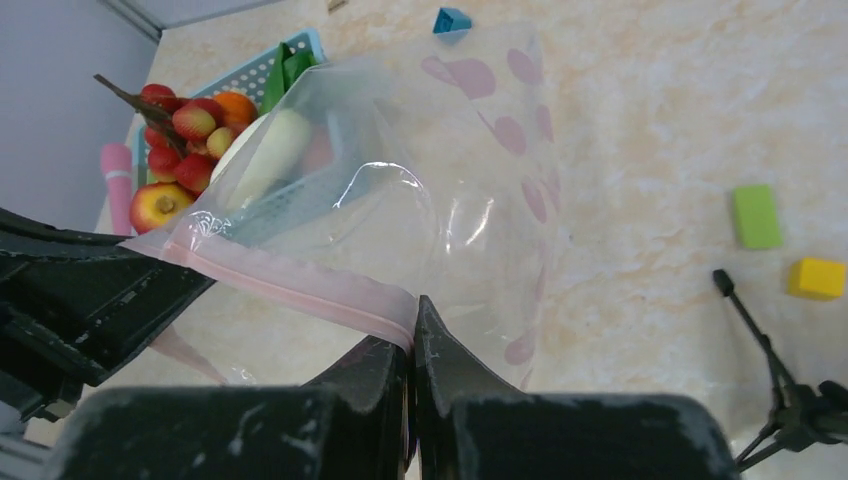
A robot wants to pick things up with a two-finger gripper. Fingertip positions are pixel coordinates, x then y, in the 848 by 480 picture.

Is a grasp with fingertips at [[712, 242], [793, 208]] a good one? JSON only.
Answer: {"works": true}

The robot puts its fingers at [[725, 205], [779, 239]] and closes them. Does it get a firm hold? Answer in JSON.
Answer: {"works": false, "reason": "finger_hits_object"}

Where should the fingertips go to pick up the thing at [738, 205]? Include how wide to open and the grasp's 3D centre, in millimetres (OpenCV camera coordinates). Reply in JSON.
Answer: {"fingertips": [[719, 224], [785, 218]], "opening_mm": 47, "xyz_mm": [277, -18, 362]}

